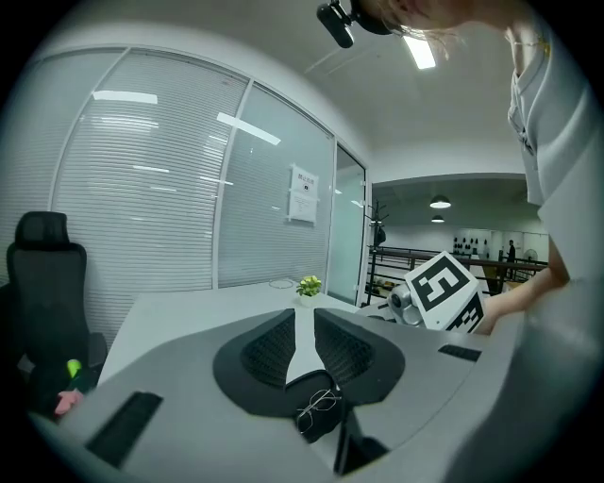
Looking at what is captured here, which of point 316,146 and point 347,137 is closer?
point 316,146

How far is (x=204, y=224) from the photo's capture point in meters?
0.73

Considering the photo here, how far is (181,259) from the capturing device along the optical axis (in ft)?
2.14

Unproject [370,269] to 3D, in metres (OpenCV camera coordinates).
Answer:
(1.102, 0.466, 2.169)

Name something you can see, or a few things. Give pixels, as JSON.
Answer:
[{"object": "glasses", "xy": [320, 408]}]

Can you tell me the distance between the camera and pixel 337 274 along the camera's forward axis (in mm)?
1749

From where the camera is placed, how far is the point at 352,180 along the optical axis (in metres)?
1.89

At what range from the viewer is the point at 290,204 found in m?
1.13

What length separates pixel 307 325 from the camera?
515 mm

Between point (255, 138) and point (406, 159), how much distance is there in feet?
7.42

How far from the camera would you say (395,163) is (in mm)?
1922

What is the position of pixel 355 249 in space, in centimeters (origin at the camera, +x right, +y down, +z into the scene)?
(77.5, 12.9, 202.4)

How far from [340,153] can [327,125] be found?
15.51 inches

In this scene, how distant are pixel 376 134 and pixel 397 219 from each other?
2128 millimetres

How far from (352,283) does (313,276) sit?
159.4 cm

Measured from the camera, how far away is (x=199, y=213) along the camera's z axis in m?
0.71

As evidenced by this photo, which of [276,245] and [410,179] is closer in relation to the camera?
[276,245]

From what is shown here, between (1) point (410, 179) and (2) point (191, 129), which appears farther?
(1) point (410, 179)
